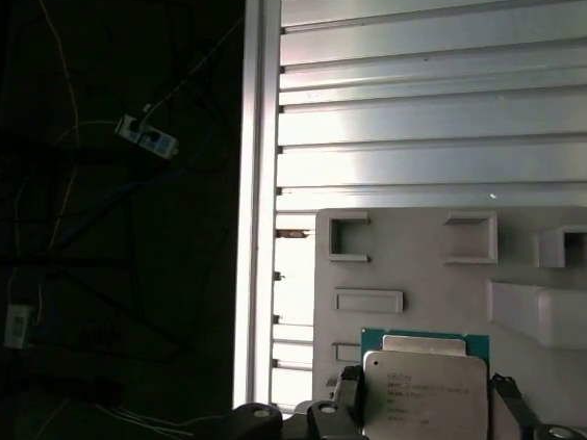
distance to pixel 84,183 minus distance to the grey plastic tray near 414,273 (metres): 0.97
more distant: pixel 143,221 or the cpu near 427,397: pixel 143,221
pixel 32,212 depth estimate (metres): 1.35
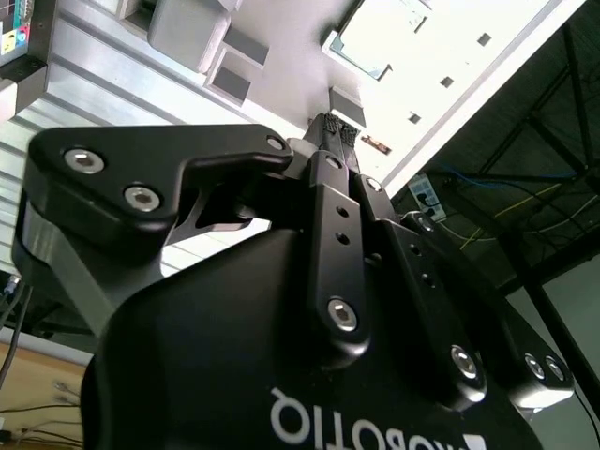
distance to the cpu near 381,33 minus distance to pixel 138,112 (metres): -0.07
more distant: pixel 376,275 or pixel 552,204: pixel 552,204
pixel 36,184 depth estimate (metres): 0.07
